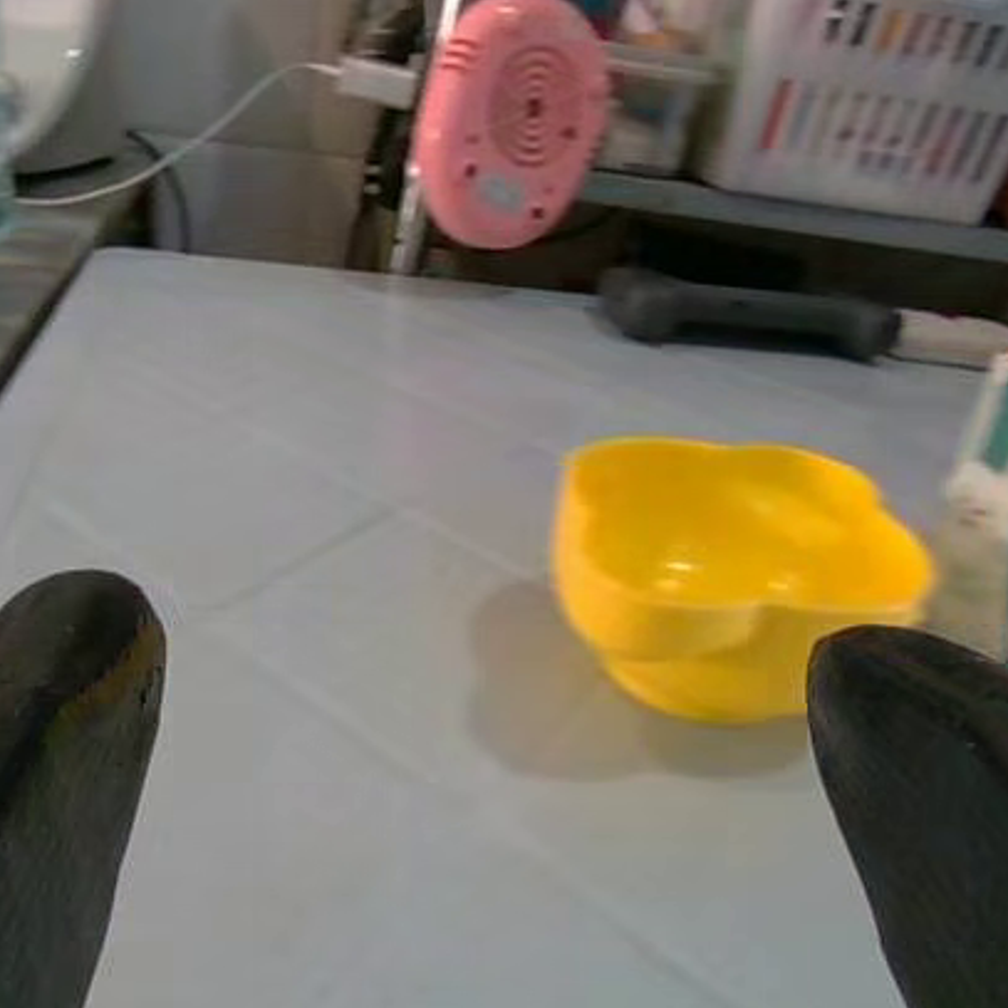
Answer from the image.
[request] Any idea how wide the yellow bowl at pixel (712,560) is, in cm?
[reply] 10.1 centimetres
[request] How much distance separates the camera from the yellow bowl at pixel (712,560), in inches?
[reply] 13.5 inches
